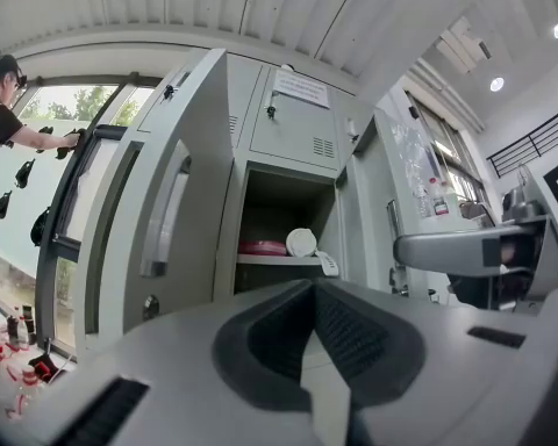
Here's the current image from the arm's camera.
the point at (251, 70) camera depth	49 cm
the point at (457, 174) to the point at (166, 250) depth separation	221 cm
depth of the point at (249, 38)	104 cm
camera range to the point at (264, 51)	106 cm
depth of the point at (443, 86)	238 cm
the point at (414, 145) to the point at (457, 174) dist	325 cm
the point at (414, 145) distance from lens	76 cm
